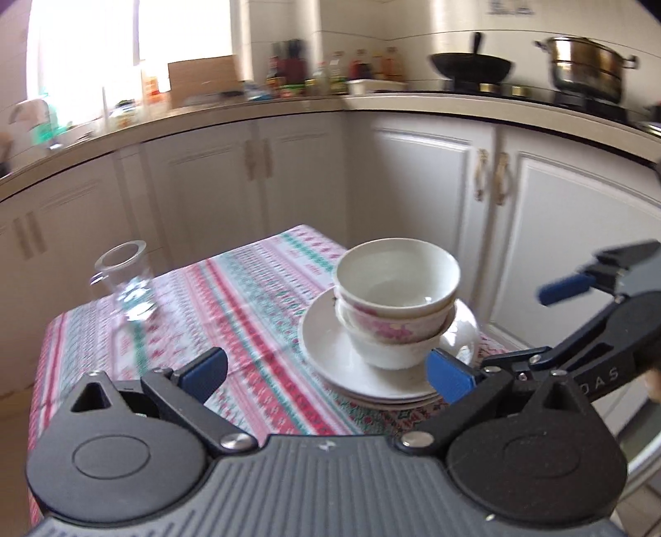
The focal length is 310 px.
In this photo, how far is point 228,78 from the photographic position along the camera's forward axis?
44.89 inches

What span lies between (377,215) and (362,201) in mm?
93

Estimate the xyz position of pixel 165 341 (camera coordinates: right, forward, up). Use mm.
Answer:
(-213, 361, -83)

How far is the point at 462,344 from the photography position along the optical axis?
0.956ft

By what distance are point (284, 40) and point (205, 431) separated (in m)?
1.67

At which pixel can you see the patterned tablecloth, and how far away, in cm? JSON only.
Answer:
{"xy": [231, 298], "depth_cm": 43.6}

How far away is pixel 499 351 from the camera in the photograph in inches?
11.99

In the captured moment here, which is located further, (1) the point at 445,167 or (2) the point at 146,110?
(2) the point at 146,110

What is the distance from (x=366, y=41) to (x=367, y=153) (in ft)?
2.33

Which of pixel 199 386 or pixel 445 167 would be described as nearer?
pixel 199 386

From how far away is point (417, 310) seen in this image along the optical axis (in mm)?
218

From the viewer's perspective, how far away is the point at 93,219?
73.8 centimetres

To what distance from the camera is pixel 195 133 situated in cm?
82.2

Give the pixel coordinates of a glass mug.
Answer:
[123, 281]

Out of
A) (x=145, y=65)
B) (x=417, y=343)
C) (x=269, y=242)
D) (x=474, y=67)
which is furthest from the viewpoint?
(x=145, y=65)

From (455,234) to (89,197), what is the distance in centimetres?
111.8

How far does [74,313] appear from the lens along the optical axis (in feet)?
1.35

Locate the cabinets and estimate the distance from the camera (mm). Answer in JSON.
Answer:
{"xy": [421, 198], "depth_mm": 933}

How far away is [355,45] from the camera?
3.795ft

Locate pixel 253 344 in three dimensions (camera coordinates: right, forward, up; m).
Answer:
(-0.088, 0.352, -0.078)
